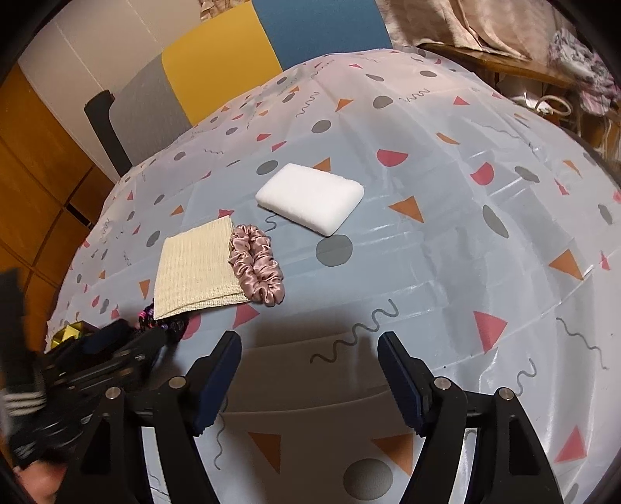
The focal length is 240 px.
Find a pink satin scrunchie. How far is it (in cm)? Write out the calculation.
Location: (258, 268)
Edges: (234, 274), (274, 258)
Size in pixels = √((274 − 234)² + (274 − 258)²) = 43 px
Real size ≈ 3.4 cm
Distance from the camera = focal length × real size ÷ size in pixels = 240 × 3.4 ÷ 43 = 19.0 cm
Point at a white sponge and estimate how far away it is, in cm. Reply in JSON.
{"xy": [311, 198], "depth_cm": 20.5}
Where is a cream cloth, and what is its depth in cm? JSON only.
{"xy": [196, 268], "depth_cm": 19.5}
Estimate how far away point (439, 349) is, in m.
0.13
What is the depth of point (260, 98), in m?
0.50
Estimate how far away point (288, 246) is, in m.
0.21
